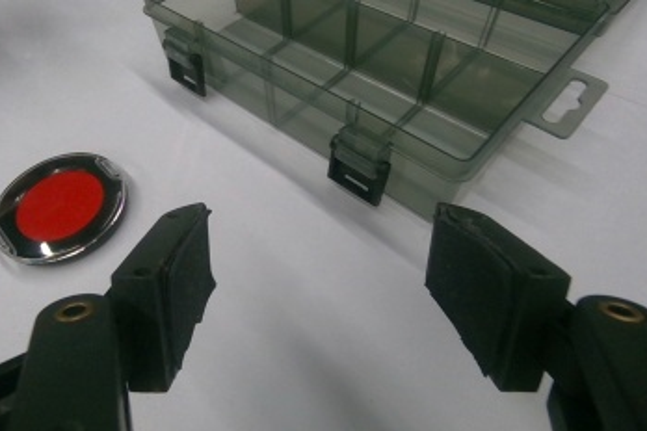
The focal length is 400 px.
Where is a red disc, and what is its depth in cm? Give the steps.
Pixel: (60, 207)
Opposite edges: (19, 206), (101, 206)
Apparent span = 101 - 19 = 82 px
Physical span ~ 3.9 cm
Distance = focal length * physical span / apparent span = 400 * 3.9 / 82 = 19.0 cm
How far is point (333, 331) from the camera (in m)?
0.150
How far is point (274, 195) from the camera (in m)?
0.187
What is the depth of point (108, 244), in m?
0.179
